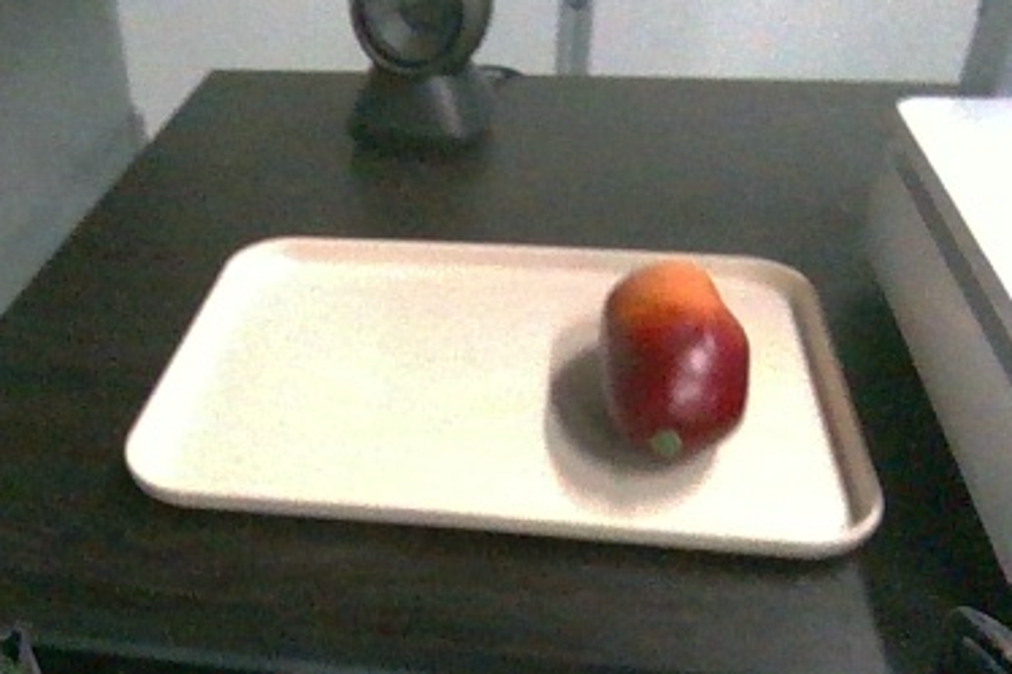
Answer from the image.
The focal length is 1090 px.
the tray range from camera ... 20.4 inches.
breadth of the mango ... 2.3 inches.
